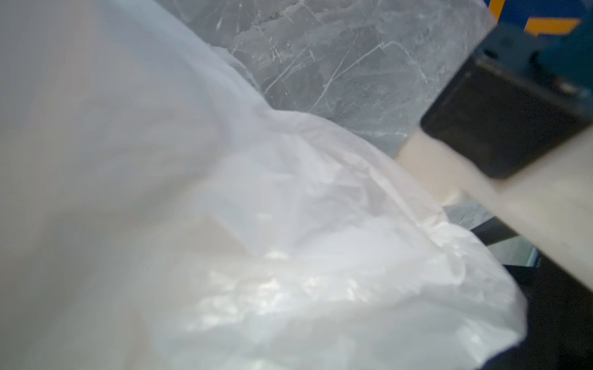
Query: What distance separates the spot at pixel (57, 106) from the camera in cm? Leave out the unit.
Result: 14.3
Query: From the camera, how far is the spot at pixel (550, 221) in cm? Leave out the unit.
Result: 6.6
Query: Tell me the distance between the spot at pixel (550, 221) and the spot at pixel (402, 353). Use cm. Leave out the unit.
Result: 5.7
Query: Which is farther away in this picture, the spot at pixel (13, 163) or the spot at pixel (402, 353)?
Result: spot at pixel (13, 163)
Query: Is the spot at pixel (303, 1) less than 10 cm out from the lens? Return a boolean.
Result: false
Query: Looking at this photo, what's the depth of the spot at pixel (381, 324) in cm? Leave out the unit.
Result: 8.5
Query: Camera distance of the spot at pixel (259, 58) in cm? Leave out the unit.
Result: 20.3
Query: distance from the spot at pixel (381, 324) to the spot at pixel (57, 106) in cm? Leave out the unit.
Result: 21.7
